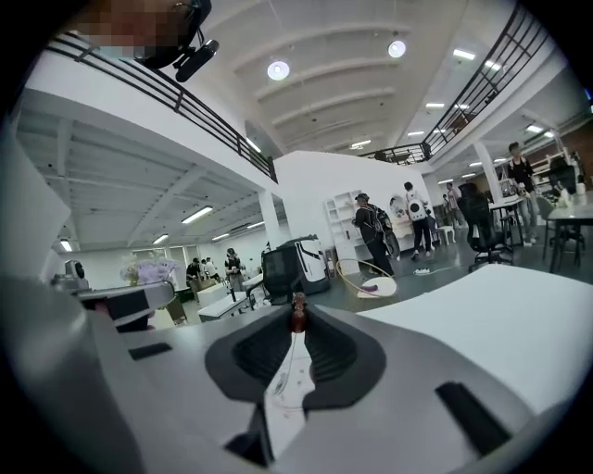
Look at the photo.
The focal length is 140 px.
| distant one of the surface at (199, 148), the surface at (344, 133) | surface at (344, 133) |
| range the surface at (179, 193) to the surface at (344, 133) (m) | 8.87 |
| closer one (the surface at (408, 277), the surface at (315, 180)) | surface at (408, 277) |
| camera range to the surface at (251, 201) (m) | 4.11 |
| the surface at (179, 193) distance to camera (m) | 2.23 |
